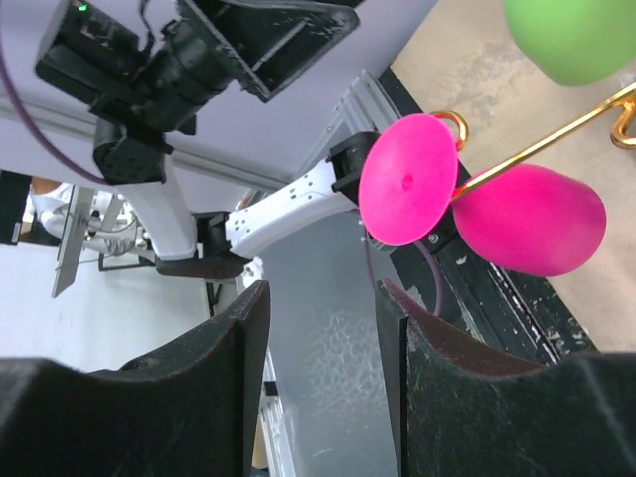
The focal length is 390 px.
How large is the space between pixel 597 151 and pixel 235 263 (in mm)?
470

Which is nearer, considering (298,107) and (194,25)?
(194,25)

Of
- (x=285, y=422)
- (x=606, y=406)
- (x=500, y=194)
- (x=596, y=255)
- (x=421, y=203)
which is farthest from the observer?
(x=285, y=422)

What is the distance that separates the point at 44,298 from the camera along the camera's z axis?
8.164 feet

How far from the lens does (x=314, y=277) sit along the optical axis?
0.745 metres

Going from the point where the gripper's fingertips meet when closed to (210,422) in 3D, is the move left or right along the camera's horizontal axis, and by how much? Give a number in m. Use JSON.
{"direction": "left", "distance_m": 0.020}

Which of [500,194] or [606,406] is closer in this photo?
[606,406]

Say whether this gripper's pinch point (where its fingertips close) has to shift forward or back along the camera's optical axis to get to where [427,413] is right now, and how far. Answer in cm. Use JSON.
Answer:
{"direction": "back", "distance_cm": 7.8}

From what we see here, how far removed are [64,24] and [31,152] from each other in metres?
0.608

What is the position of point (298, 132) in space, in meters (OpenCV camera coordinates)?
(-0.053, -0.224, 0.786)

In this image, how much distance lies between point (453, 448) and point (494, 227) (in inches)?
8.68

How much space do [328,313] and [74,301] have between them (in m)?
2.559

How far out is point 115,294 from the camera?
9.214 feet

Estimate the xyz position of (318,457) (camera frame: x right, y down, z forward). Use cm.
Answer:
(-1.1, 35.9, 65.0)

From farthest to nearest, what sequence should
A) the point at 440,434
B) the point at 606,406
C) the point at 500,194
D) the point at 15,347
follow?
the point at 15,347 → the point at 500,194 → the point at 440,434 → the point at 606,406

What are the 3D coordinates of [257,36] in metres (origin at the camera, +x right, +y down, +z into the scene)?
(-0.045, -0.140, 0.262)

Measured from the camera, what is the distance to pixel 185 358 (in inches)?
2.97

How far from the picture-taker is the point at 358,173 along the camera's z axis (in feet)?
1.537

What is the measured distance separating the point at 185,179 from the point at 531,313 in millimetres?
694

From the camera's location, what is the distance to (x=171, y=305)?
3.038m

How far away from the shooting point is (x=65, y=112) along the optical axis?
0.628 metres

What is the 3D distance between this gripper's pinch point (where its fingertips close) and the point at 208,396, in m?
0.083

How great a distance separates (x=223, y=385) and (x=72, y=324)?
9.694ft

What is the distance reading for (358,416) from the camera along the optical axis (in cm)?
59.2

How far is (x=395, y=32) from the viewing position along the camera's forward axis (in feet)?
2.224

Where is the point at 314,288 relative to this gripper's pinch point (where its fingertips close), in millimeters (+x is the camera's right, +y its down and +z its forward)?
(-18, 69, 589)

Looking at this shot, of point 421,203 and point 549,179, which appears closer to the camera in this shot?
point 421,203
